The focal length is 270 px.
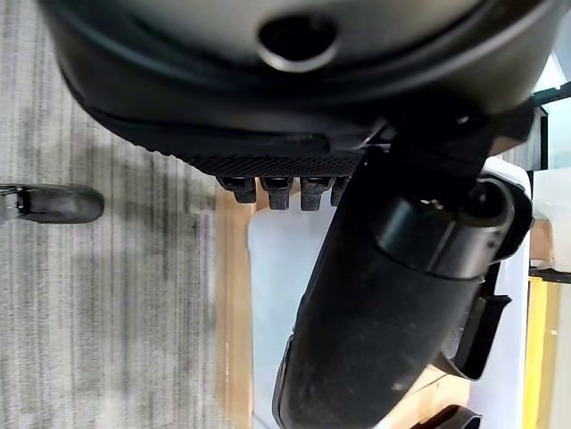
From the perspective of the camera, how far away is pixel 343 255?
66mm

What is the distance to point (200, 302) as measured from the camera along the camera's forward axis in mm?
580

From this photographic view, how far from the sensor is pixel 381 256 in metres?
0.061

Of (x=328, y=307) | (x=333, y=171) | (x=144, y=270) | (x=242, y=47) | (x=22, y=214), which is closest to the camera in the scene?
(x=242, y=47)

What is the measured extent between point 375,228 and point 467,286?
2.4cm

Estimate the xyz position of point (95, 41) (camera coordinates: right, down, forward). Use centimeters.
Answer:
(-3.3, -2.9, 4.3)

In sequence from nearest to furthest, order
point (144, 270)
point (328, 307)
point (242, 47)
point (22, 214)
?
point (242, 47) → point (328, 307) → point (22, 214) → point (144, 270)

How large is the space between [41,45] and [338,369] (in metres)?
0.658

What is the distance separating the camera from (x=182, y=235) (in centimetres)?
55.7

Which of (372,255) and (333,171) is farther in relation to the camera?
(333,171)

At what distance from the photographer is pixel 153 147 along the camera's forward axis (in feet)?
0.209

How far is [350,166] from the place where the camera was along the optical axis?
8.8 centimetres

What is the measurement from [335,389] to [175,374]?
60.9cm

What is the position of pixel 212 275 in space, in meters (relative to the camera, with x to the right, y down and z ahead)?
(-0.189, 0.110, 0.593)

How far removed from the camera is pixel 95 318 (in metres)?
0.488

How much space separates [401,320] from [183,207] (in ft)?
1.841

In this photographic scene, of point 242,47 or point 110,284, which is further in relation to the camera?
point 110,284

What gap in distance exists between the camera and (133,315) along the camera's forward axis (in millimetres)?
518

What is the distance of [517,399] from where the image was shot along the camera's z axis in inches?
17.86

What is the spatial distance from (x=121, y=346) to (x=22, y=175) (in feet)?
1.096

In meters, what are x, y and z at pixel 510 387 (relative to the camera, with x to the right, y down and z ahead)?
(0.358, 0.274, 0.458)

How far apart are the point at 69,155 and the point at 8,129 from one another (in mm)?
84

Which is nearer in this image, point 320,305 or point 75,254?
point 320,305
